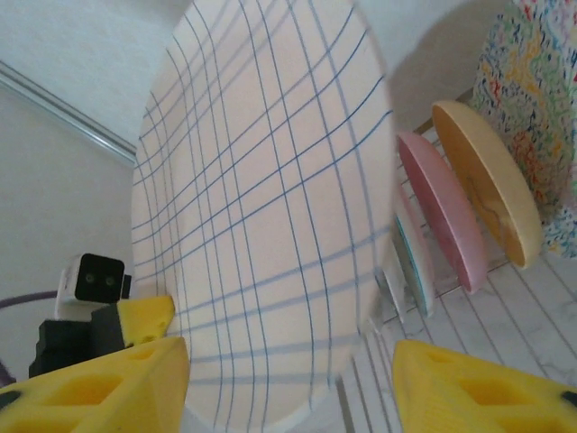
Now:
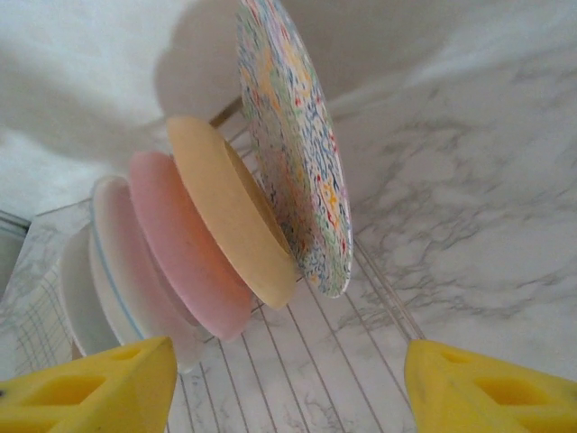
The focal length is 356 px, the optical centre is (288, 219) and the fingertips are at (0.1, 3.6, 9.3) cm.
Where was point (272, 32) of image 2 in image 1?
[554, 21]
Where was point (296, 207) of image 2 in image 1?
[534, 182]
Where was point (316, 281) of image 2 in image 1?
[558, 250]
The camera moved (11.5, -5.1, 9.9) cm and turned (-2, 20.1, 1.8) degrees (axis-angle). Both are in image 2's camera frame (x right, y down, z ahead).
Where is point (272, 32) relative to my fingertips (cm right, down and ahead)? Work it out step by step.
Match in image 1: (554, 21)
Lens distortion: small
With the camera's turn undone = (554, 21) rotated by (2, -20.1, -1.8) degrees = (392, 33)
Shift in x = 392 - 272 = 120 px
Pixels from centre = 392 - 288 = 104 px
Depth = (focal length * move right - pixels from centre * move ahead) / shift = (356 * 11.5 - 104 * 9.9) / 120 = (4094 - 1029.6) / 120 = 3064.4 / 120 = 25.5 cm
Right of the camera = (x - centre x) * depth / focal length = (272 - 288) * 25.5 / 356 = -1.1 cm
Down from the camera = (y - centre y) * depth / focal length = (32 - 219) * 25.5 / 356 = -13.4 cm
Offset = (right, down, depth) - fingertips = (-1.1, -13.4, 25.5) - (0.1, 3.6, 9.3) = (-1.2, -17.0, 16.2) cm
Between the fingers? no
